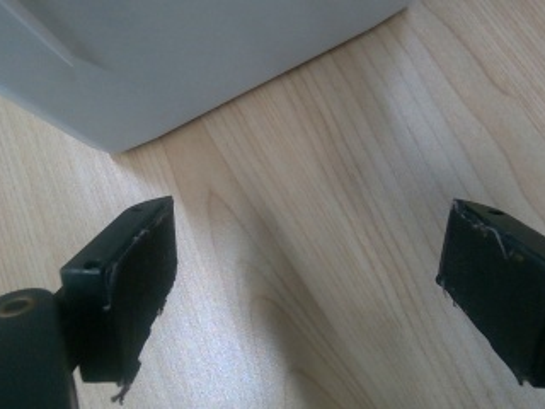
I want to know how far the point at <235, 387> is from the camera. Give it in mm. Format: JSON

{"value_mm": 139}

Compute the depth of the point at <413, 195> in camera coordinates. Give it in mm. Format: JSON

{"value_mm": 148}

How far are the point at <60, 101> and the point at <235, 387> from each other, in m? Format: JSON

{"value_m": 0.116}

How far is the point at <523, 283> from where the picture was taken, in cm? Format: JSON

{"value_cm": 6.9}

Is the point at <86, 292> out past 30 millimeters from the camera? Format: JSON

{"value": true}

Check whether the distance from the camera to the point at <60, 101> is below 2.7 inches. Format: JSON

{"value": false}

